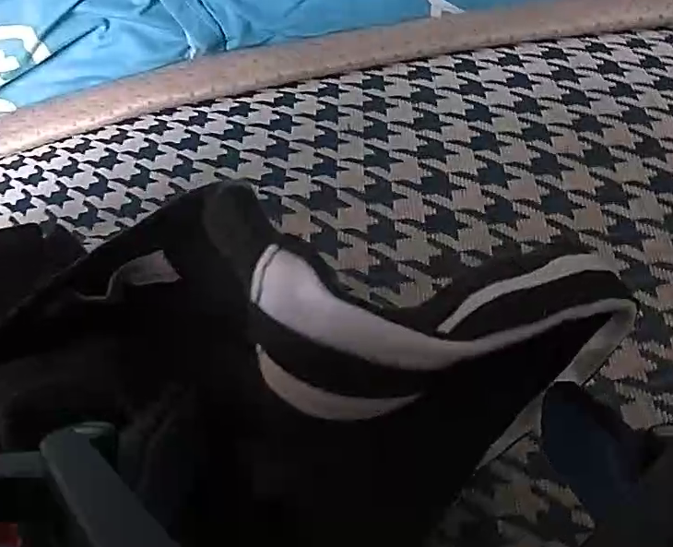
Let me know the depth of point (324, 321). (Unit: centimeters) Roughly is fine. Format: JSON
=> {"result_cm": 10}
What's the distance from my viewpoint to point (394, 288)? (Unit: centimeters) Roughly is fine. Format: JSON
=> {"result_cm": 27}
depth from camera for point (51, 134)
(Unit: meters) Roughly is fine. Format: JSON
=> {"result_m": 0.39}
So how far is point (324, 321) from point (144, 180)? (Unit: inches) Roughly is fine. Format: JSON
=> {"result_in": 11}
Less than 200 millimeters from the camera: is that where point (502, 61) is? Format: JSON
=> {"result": false}
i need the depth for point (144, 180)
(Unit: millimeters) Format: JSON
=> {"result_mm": 346}
